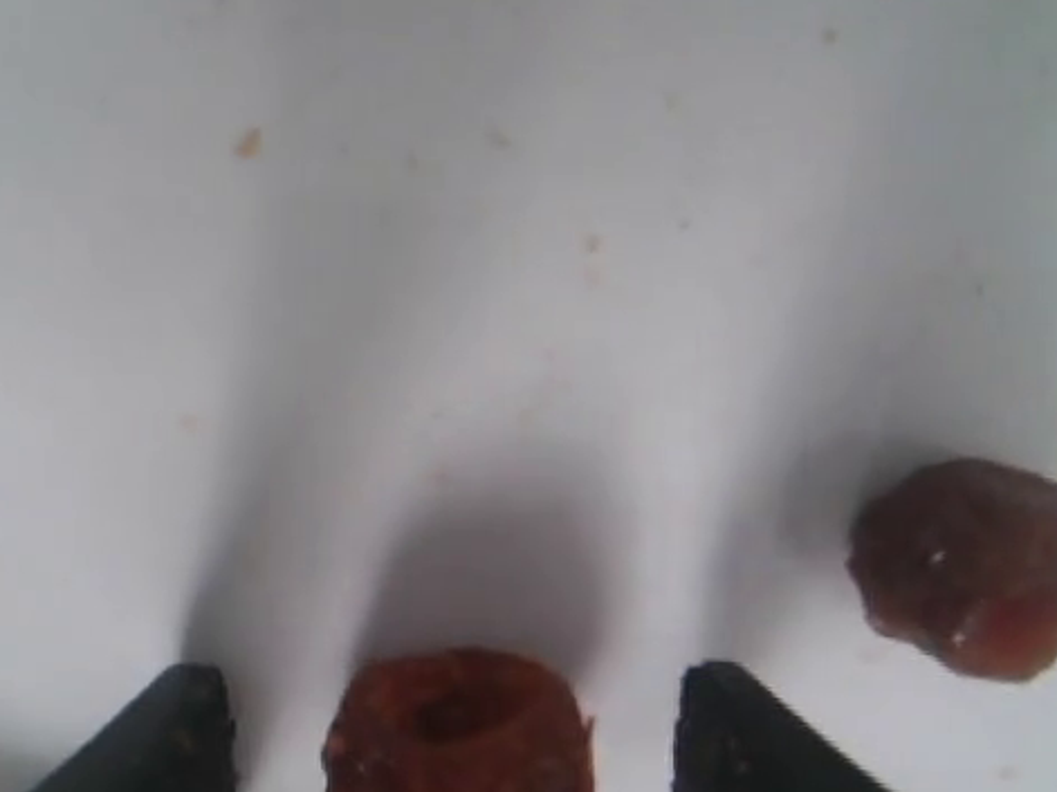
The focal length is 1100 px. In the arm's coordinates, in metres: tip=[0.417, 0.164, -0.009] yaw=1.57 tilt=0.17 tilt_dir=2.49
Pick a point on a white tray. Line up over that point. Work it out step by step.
White tray: pixel (611, 256)
Going straight down, the gripper lands at: (459, 748)
Gap right in the picture ~ 0.017 m
Gap up in the picture ~ 0.053 m
Picture right, in the arm's axes = (cos(yaw), sin(yaw)) = (cos(1.57), sin(1.57)) = (0.001, 1.000)
Picture up, in the arm's axes = (-sin(yaw), cos(yaw)) = (-1.000, 0.001)
Move = gap right * picture right + gap up * picture up = 0.017 * (0.001, 1.000) + 0.053 * (-1.000, 0.001) = (-0.053, 0.017) m
New position = tip + move = (0.417, 0.164) + (-0.053, 0.017) = (0.364, 0.181) m
Length of the move = sqrt((-0.053)**2 + 0.017**2) = 0.056 m
Lined up already (within 0.02 m)? 0.056 >= 0.02, so no
